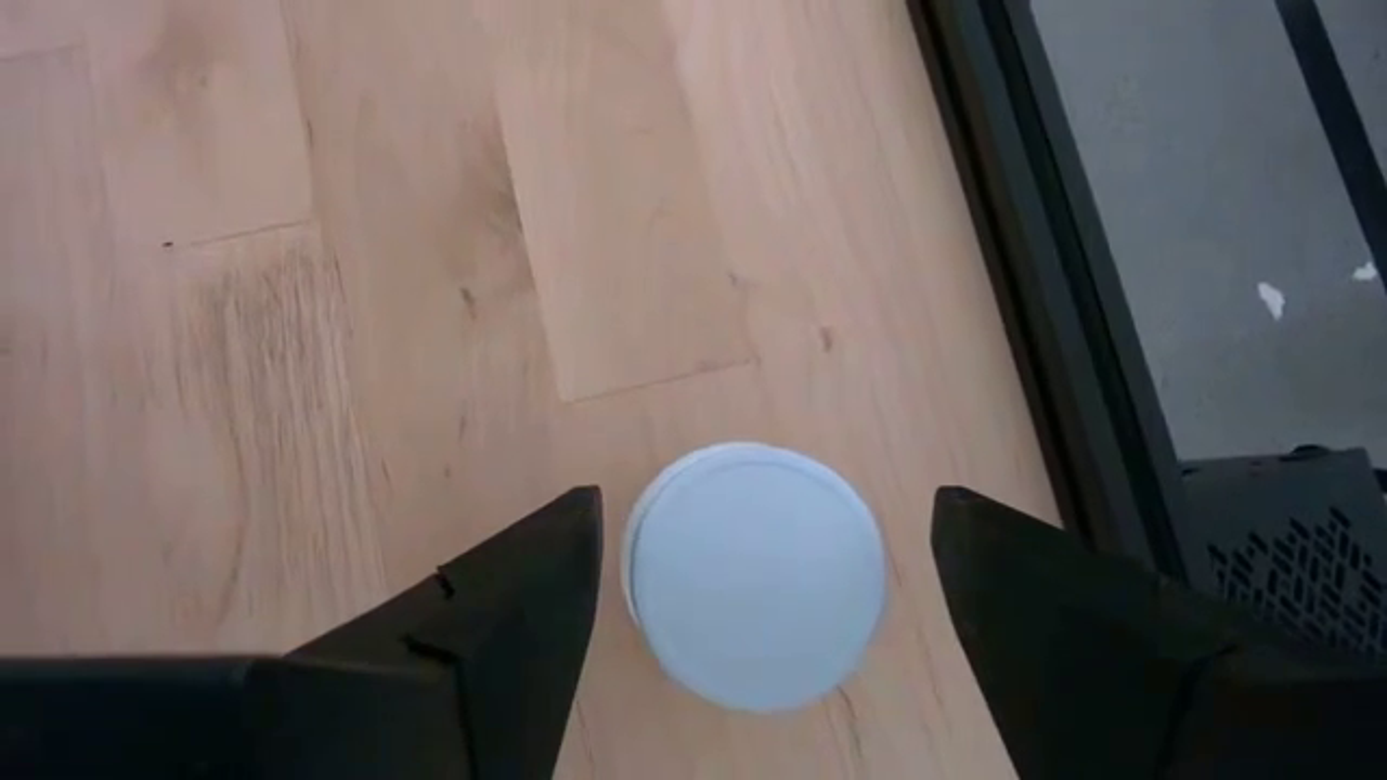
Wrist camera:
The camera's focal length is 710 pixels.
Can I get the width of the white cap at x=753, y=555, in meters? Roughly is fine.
About 0.04 m across.
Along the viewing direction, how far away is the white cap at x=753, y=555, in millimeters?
The camera is 95 mm from the white cap at x=753, y=555.
